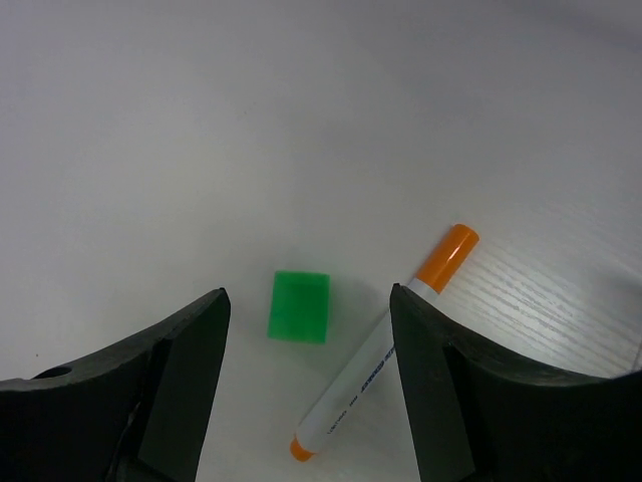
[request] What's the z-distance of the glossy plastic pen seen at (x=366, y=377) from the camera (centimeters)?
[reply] 17.4cm
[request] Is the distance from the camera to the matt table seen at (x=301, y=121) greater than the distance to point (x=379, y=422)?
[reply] yes
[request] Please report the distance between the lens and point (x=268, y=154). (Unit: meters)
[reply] 0.200m
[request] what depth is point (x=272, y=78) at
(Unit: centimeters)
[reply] 20.6cm
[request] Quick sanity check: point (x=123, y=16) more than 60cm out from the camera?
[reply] no
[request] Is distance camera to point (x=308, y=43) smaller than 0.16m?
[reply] no
